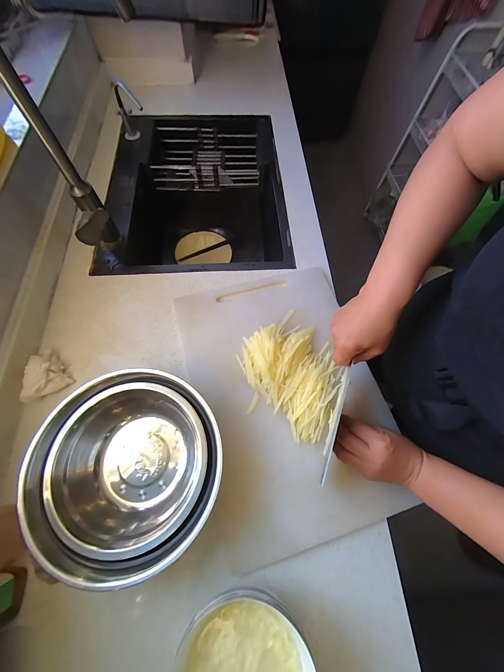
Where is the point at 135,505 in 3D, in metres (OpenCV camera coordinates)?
(-0.169, 0.246, 0.353)

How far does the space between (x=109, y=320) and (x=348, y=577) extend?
0.581m

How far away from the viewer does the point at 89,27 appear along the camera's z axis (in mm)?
620

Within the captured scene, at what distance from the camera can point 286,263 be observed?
0.577m

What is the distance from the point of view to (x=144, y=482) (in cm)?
38.2

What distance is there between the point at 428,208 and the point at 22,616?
734mm

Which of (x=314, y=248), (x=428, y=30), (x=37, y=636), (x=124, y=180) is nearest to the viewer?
(x=37, y=636)

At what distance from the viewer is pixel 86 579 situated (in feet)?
0.888

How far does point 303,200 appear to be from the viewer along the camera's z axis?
25.47 inches

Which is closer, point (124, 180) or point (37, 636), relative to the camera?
point (37, 636)

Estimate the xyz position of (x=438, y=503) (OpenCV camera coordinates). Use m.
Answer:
(0.225, 0.203, 0.295)

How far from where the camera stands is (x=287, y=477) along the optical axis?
0.383 m

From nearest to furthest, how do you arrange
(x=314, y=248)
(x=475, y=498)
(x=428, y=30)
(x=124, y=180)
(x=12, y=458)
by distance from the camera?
(x=475, y=498) < (x=12, y=458) < (x=314, y=248) < (x=124, y=180) < (x=428, y=30)

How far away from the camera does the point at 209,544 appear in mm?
348

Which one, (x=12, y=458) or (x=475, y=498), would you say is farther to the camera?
(x=12, y=458)

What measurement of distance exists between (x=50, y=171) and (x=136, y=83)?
553 mm

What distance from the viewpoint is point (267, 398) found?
0.427 meters

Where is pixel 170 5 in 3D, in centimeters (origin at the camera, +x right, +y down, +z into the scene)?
(-18.1, -72.5, 57.0)

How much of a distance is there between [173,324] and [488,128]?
1.608ft

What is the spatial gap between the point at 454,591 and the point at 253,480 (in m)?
1.152

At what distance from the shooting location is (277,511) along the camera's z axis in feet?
1.202

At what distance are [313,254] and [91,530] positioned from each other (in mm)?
622

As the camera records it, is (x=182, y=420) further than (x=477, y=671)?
No
